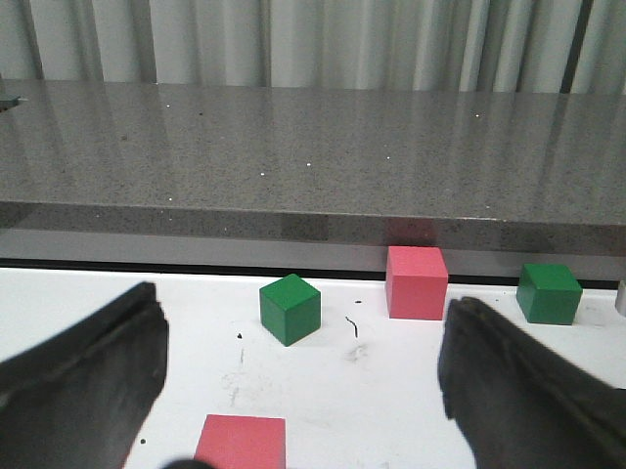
Less than 300 millimetres between the lens and pixel (x=121, y=238)? Answer yes or no.
no
Need the closer of pixel (x=188, y=230) and pixel (x=384, y=42) to the camera.
Pixel (x=188, y=230) is closer to the camera.
Estimate how far from the lens pixel (x=448, y=48) is. (Unit: mm) A rough figure will do.
It's roughly 1106 millimetres from the lens.
